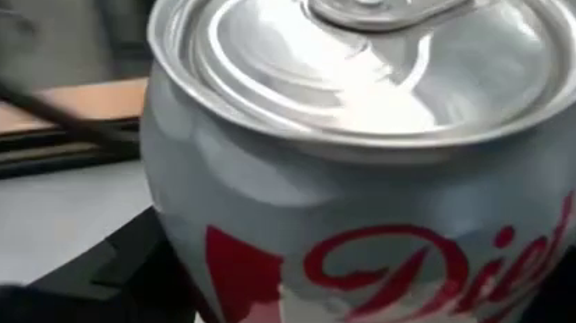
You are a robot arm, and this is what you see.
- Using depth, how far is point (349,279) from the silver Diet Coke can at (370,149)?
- 0.019 m.
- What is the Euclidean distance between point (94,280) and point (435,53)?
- 0.059 m.
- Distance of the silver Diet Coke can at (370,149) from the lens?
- 0.056 m.
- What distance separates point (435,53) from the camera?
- 0.067 m.
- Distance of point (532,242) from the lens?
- 0.065 m.
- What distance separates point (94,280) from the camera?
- 0.064 m.
